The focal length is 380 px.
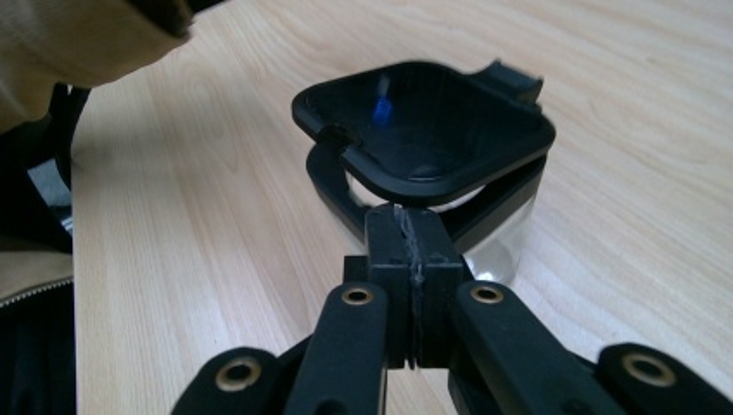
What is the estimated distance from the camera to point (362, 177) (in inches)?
4.19

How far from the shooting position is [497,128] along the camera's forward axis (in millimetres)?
127

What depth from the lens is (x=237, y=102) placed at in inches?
13.30

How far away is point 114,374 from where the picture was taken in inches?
7.85

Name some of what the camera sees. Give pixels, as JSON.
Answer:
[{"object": "lid", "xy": [424, 121]}]

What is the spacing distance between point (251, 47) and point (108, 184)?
19.9 cm

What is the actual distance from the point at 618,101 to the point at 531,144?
190 millimetres

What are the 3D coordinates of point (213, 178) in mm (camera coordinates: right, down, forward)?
(-114, -21, 281)

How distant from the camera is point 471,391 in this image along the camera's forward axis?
6.5 cm

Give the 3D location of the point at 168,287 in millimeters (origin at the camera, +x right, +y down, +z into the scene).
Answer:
(-120, 49, 228)

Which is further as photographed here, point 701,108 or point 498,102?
point 701,108

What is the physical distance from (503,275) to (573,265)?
0.035 meters

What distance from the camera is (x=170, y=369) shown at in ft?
0.642

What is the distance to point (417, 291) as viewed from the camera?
0.078 metres

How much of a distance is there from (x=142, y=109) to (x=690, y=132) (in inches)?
17.17

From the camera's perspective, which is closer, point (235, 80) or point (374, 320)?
point (374, 320)

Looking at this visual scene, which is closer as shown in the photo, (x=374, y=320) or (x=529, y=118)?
(x=374, y=320)

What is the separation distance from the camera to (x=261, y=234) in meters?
0.240
